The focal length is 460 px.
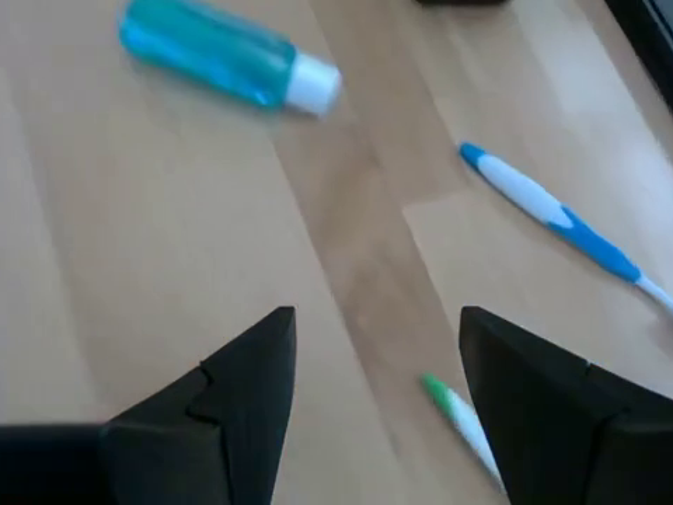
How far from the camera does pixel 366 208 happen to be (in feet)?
0.679

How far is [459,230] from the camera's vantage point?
0.721 feet

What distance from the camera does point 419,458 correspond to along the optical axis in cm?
17.8

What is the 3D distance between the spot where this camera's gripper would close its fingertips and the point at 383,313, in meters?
0.085

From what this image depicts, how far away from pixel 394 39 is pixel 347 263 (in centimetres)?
13.5

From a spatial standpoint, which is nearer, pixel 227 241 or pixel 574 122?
pixel 227 241

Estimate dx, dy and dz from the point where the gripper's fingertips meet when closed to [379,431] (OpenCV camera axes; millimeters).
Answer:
(5, 52, 67)

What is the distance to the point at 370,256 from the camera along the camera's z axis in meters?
0.200

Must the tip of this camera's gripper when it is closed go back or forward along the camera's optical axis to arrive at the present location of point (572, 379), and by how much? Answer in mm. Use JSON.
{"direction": "back", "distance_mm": 41}

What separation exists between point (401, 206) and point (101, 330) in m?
0.134

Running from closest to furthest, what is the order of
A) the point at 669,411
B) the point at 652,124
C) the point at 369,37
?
the point at 669,411 → the point at 369,37 → the point at 652,124

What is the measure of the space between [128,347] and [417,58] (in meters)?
0.204

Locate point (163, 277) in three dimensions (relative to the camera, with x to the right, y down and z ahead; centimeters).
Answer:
(-6.4, 0.9, 16.9)

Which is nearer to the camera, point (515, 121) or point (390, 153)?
point (390, 153)

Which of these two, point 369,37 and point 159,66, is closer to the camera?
point 159,66

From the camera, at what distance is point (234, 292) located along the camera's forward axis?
0.176 meters

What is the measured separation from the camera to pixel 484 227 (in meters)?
0.225

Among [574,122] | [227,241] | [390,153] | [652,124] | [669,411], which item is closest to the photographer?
[669,411]

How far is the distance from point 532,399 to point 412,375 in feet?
0.383

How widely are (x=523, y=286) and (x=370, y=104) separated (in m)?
0.118

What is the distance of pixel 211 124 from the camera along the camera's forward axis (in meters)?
0.196

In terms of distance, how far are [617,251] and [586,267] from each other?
18 mm

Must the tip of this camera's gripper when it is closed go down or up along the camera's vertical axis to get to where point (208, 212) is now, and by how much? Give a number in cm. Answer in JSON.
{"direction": "up", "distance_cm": 3.4}

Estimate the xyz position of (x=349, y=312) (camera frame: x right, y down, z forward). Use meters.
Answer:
(0.006, 0.025, 0.188)

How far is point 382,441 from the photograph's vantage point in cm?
17.6

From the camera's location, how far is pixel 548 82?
0.279 meters

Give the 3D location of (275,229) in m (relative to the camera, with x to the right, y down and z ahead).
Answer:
(-0.025, -0.010, 0.190)
